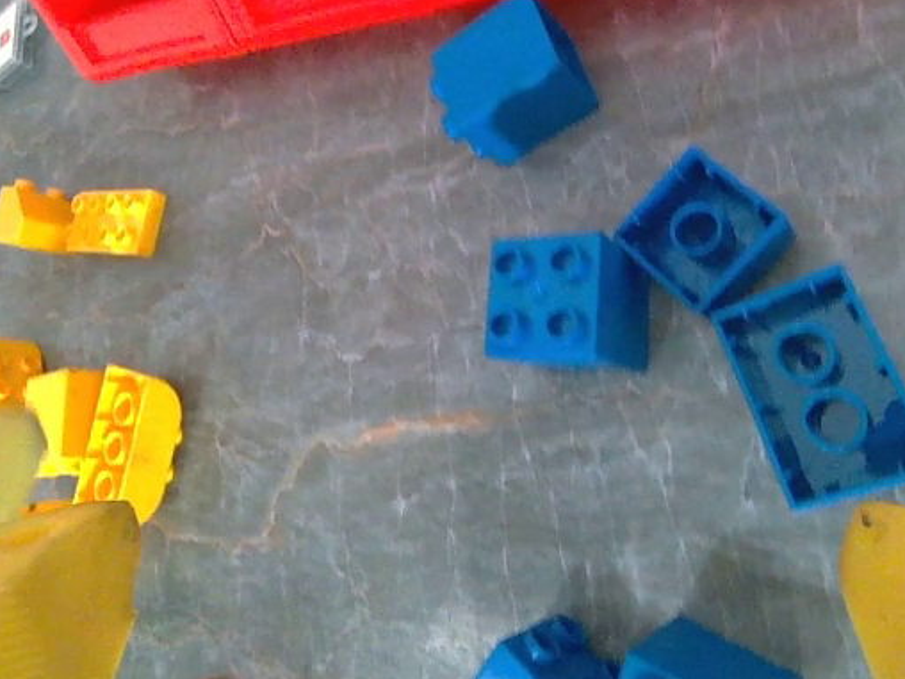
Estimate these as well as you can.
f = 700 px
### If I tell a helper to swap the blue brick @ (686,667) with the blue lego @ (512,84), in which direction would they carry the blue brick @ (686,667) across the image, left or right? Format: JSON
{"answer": "left"}

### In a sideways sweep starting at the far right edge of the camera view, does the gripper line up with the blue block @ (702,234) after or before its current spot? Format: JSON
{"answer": "before"}

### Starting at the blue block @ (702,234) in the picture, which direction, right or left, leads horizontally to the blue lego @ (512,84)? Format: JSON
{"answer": "left"}

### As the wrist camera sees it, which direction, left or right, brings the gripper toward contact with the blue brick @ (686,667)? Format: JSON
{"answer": "right"}

